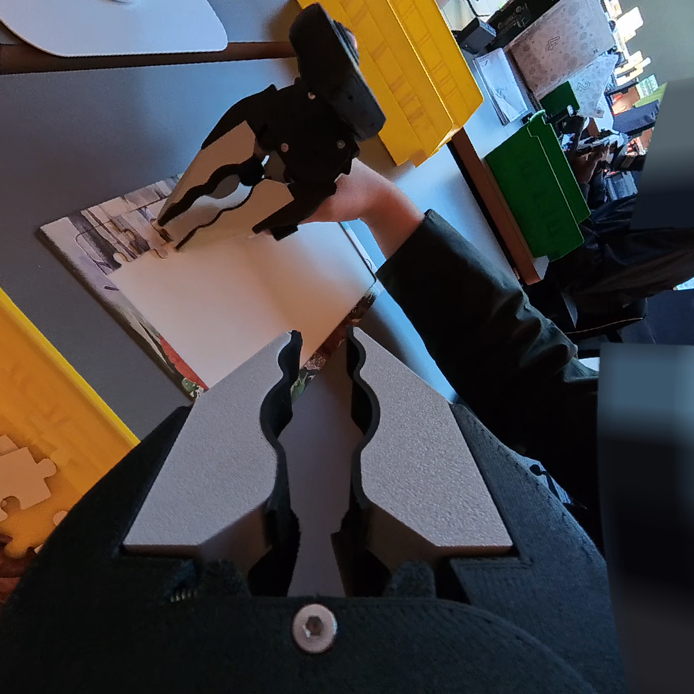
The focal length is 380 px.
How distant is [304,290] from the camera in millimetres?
396

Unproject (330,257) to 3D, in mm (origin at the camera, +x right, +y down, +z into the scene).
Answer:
(-21, -103, 443)

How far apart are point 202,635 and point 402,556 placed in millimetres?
35

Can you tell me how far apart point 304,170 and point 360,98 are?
70 millimetres

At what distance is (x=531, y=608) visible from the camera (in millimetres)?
55

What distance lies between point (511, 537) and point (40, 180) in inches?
13.12

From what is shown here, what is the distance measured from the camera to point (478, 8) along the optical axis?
1.23 metres

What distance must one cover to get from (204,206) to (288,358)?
27.4 cm

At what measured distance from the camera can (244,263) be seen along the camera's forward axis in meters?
0.35

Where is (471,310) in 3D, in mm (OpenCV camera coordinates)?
(133, -37, 419)

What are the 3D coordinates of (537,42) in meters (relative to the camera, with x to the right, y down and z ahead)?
(0.628, -1.012, 1.359)

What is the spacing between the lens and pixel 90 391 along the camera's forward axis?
0.15 m

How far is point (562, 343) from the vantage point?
0.43 meters

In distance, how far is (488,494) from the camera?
7.3cm

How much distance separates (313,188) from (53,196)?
0.598ft

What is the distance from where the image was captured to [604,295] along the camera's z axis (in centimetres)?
120.0

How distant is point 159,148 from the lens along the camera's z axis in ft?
1.06
